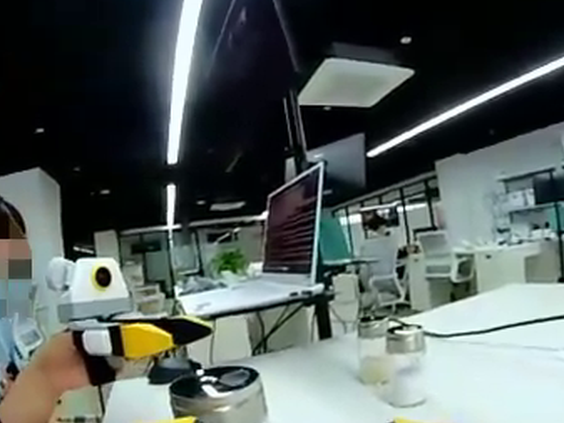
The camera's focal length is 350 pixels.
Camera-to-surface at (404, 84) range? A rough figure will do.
3.7 m
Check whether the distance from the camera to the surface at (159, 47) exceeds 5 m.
No
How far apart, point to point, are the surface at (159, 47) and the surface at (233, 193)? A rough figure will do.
3.0 m
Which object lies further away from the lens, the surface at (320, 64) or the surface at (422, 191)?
The surface at (422, 191)
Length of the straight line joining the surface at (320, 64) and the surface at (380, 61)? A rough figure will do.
0.5 m
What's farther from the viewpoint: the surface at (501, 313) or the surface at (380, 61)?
The surface at (380, 61)
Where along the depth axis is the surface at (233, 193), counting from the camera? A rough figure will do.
5.5 m
